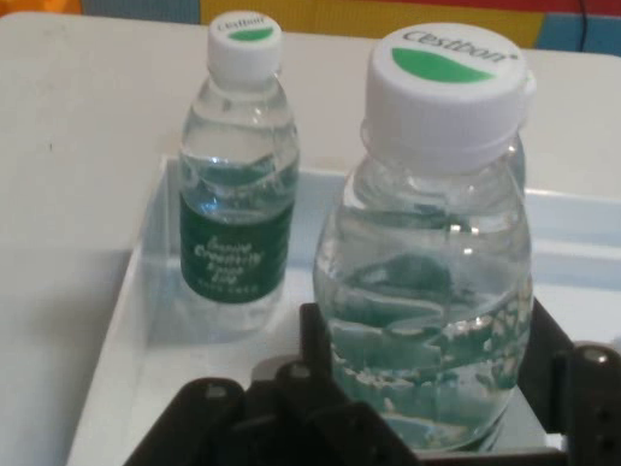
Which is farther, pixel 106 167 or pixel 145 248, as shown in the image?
pixel 106 167

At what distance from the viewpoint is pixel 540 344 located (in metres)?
0.166

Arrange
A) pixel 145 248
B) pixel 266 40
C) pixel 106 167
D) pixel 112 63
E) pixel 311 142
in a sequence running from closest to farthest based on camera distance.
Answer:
1. pixel 266 40
2. pixel 145 248
3. pixel 106 167
4. pixel 311 142
5. pixel 112 63

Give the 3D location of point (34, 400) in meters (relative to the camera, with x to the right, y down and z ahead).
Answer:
(-0.146, 0.088, 0.386)

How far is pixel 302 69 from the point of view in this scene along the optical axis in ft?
2.103

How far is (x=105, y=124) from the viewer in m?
0.558

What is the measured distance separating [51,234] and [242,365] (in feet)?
0.528

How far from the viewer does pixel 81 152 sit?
1.742 feet

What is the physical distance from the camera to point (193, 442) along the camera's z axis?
11.6 centimetres

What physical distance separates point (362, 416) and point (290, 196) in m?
0.258

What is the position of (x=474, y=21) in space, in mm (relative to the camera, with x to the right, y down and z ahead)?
(217, -281, 970)

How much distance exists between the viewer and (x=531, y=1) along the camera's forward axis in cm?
95.4

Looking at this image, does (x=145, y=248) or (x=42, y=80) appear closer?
(x=145, y=248)

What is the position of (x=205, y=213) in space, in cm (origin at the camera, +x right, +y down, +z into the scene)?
(-5.2, -1.0, 35.8)

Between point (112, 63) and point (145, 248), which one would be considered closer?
point (145, 248)

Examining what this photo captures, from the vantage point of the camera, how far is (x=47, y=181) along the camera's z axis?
0.506m

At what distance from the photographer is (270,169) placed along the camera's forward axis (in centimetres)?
34.6

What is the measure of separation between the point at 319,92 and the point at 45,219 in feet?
0.841

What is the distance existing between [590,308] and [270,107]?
0.619 feet

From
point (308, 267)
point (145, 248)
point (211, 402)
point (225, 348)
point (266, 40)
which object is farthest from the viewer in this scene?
point (308, 267)

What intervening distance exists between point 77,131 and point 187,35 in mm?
166

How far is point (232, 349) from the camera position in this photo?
418mm

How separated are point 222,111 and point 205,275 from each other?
9.6cm
